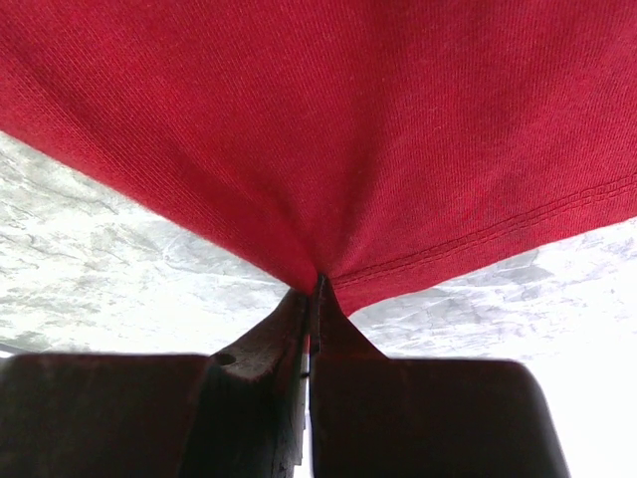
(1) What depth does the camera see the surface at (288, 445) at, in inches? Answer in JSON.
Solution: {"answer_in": 2.7}
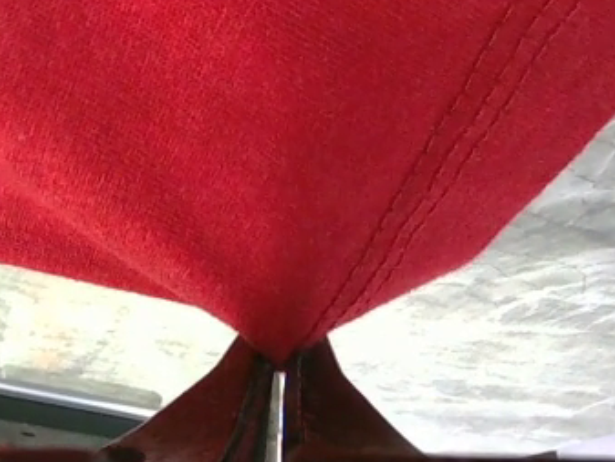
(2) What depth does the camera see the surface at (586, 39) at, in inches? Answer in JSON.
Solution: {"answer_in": 3.9}
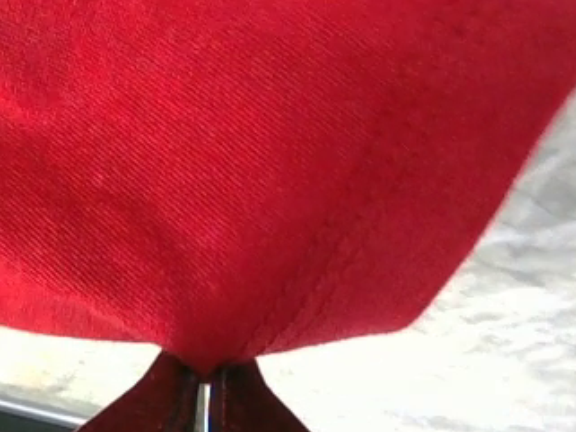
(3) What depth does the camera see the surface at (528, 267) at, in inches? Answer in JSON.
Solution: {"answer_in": 6.3}
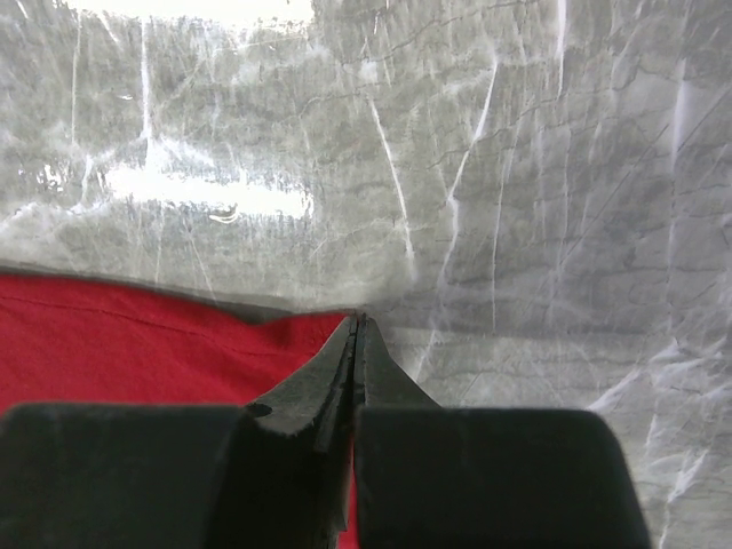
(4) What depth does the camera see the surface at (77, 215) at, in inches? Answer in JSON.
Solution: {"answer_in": 6.1}
